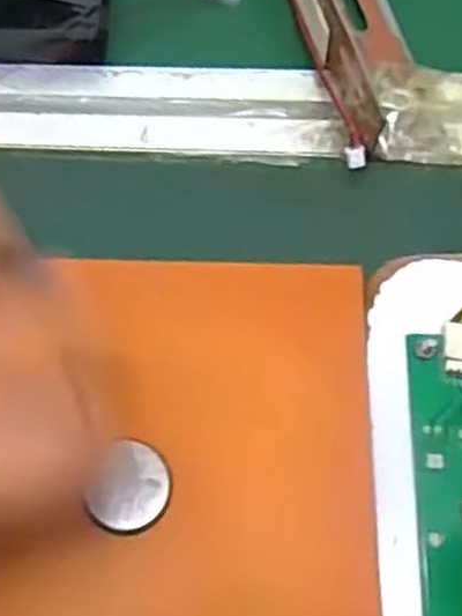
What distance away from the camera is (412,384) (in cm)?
30.4

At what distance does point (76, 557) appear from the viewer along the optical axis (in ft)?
0.90

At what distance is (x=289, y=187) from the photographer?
353 mm

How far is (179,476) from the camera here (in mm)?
280

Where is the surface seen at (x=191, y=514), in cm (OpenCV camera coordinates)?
(-1.3, 6.5, 28.1)

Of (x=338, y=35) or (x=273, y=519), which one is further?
(x=338, y=35)

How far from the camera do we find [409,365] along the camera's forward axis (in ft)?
1.00

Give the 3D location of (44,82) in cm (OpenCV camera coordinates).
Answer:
(-8.0, -9.7, 35.9)

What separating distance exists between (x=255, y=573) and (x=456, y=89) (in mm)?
212

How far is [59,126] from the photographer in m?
0.35

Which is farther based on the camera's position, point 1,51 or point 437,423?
point 1,51

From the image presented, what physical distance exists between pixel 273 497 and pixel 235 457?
1.8cm

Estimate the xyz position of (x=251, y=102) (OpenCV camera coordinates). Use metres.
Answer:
(0.009, -0.088, 0.365)

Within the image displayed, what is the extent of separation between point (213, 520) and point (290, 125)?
16.6cm

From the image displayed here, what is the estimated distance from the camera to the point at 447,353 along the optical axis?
303mm

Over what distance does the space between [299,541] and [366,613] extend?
0.03 meters

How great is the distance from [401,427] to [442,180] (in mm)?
110

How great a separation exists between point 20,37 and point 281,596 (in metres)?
0.24

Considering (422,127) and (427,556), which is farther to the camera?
(422,127)

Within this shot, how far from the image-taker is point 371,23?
0.38 m

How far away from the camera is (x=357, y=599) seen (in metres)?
0.28
